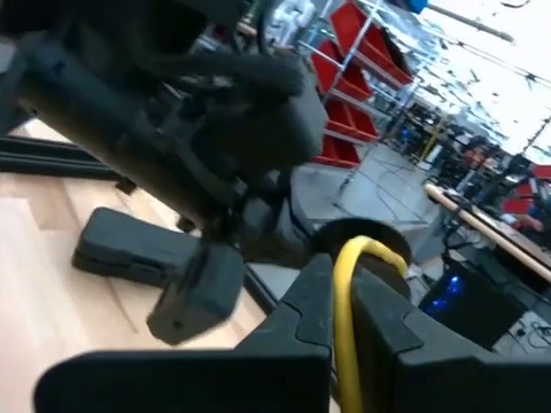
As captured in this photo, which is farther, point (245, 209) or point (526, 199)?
point (526, 199)

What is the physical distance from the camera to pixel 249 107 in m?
0.184

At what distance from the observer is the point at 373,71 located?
313.3 cm

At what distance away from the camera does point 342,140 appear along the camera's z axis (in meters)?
3.635

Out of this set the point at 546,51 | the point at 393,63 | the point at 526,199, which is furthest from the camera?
the point at 546,51

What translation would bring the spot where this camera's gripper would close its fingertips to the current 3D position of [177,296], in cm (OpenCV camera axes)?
(-6.3, 2.2, 6.5)

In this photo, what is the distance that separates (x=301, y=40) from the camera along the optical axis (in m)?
3.202

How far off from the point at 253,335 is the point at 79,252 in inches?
16.70

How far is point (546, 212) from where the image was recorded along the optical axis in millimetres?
2578

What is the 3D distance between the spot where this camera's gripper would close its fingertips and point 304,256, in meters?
0.135

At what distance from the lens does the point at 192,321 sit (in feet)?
0.546

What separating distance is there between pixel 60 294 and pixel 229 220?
0.931 feet

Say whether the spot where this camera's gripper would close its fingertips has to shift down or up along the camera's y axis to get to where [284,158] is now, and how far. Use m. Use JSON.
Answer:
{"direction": "up", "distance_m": 0.043}

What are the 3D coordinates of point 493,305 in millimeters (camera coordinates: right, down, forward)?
(1265, 577, 2063)

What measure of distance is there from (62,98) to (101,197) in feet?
1.403

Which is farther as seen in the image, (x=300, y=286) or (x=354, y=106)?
(x=354, y=106)

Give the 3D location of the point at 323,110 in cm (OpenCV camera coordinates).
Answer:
(2.7, -5.4, 20.8)

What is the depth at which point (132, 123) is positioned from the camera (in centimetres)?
18.8

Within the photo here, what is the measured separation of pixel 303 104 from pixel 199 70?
0.170ft

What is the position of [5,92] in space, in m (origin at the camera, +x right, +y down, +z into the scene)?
(-0.131, -0.055, 0.189)

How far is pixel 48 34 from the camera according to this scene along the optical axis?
0.178m

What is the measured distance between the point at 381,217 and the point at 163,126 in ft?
12.840

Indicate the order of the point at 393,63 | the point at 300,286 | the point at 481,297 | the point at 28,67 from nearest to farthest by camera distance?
1. the point at 300,286
2. the point at 28,67
3. the point at 481,297
4. the point at 393,63

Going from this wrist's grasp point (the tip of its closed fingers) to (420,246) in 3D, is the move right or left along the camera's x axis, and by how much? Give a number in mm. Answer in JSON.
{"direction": "right", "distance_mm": 1072}

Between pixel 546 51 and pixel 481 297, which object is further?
pixel 546 51

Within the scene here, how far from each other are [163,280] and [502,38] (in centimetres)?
464.1

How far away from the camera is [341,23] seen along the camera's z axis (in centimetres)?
288.5
